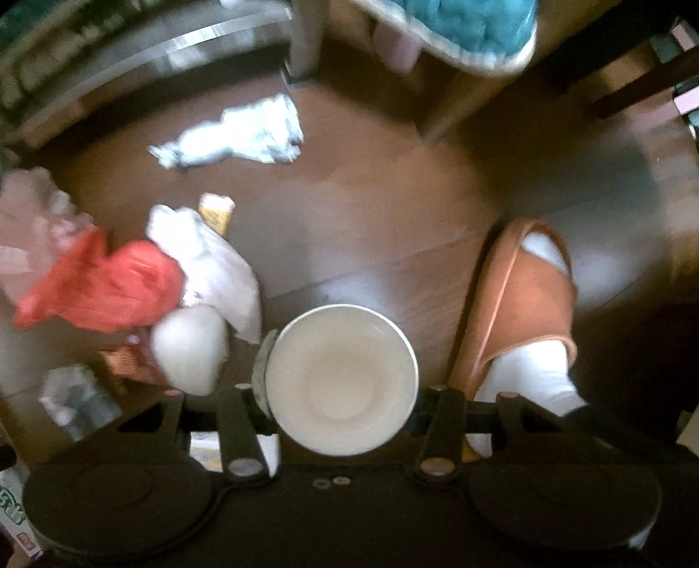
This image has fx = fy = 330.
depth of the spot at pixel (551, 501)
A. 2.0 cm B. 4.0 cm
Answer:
B. 4.0 cm
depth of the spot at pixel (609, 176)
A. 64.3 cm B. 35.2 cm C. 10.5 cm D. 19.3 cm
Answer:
B. 35.2 cm
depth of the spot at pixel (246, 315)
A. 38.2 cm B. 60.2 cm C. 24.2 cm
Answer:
C. 24.2 cm
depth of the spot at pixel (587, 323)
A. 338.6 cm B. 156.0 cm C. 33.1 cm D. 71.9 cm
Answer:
C. 33.1 cm
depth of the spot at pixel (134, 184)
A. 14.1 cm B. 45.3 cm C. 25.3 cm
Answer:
C. 25.3 cm
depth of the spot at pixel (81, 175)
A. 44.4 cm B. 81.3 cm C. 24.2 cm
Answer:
C. 24.2 cm
